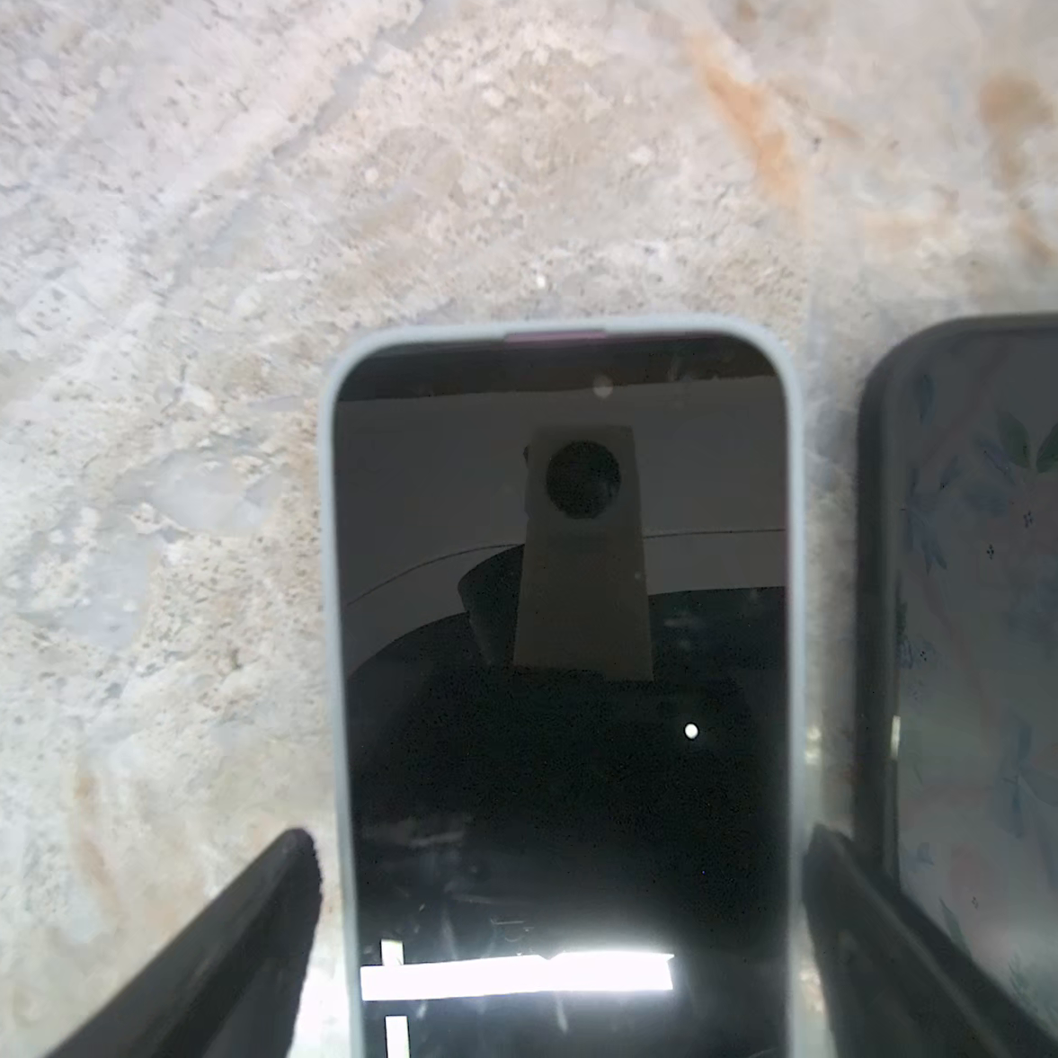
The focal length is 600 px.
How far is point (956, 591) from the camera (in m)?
0.09
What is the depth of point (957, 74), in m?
0.10
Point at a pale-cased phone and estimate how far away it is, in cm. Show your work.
Position in the image: (564, 587)
Edges: (328, 689), (797, 684)
Apparent span = sqrt((797 - 328)^2 + (689 - 684)^2) = 469 px
Real span: about 7.3 cm
Distance from the camera = focal length * real span / apparent span = 600 * 7.3 / 469 = 9.3 cm
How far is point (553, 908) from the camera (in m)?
0.10
